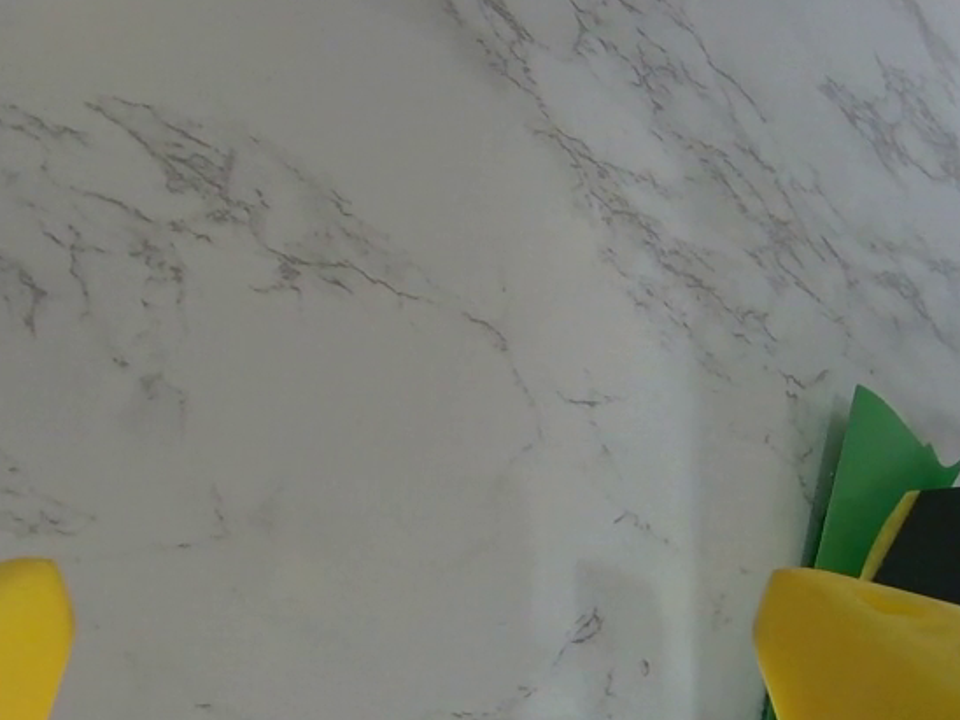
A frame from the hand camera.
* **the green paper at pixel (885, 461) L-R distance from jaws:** Right by 0.189 m.
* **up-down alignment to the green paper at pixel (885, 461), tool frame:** Down by 0.087 m.
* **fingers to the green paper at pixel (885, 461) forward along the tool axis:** 0.158 m.
